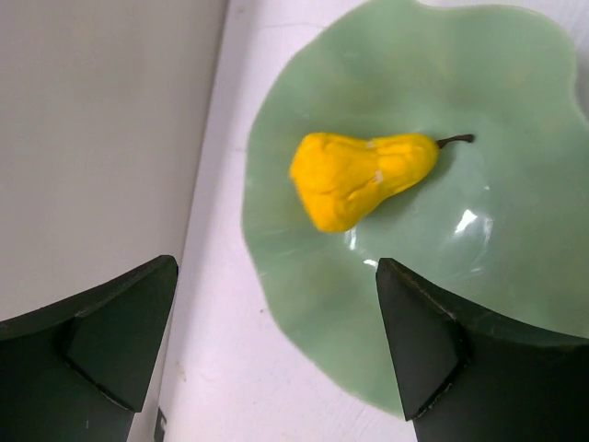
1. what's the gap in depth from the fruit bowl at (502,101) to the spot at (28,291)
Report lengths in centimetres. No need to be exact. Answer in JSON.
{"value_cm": 21}
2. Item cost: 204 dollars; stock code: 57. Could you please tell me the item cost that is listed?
The item cost is 204 dollars.
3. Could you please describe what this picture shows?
A gripper with two black fingers is held above a pale green wavy-edged bowl containing a yellow, pear-shaped object with a dark stem, on a whitish surface.
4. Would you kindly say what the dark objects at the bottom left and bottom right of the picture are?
They are the black fingers of the gripper.
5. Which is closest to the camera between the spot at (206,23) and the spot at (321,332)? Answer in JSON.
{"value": "spot at (321,332)"}
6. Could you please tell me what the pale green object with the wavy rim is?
It is a shallow bowl or dish with a glossy finish.
